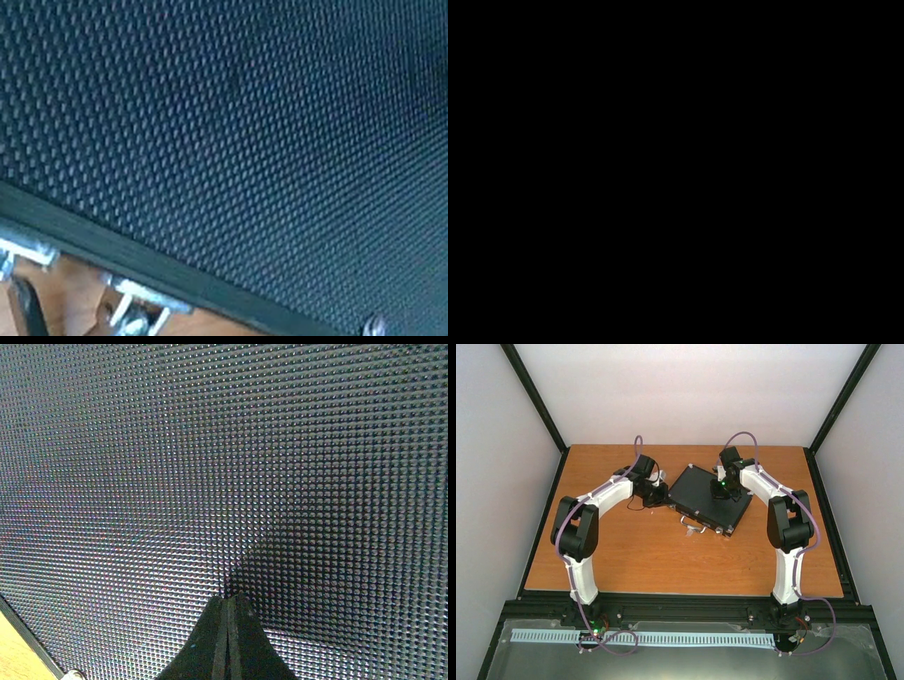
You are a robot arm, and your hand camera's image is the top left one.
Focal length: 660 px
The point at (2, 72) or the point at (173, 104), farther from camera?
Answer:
the point at (173, 104)
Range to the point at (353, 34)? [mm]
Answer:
161 mm
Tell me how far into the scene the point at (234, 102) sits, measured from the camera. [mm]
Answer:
135 mm
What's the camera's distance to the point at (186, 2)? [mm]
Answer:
124 mm
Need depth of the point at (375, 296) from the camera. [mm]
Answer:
179 mm
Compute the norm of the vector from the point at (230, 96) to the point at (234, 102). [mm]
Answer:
2 mm
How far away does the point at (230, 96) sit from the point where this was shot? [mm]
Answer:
134 mm
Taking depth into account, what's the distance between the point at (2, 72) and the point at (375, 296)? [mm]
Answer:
120 mm
